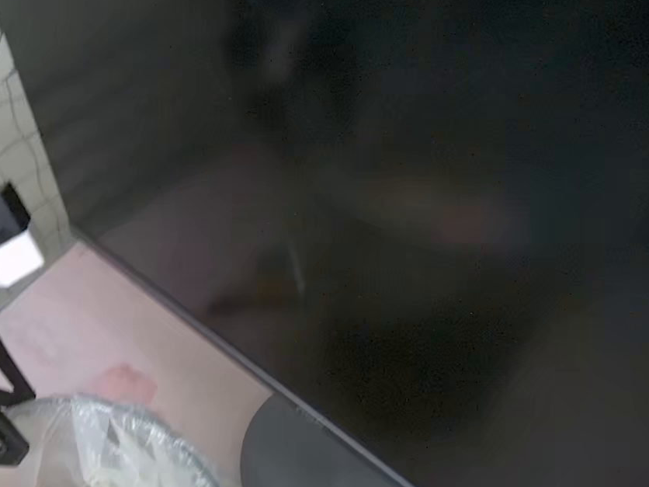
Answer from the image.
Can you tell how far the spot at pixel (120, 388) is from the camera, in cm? 60.3
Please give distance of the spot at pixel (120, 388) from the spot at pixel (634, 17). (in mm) 585
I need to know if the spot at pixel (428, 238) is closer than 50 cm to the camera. yes
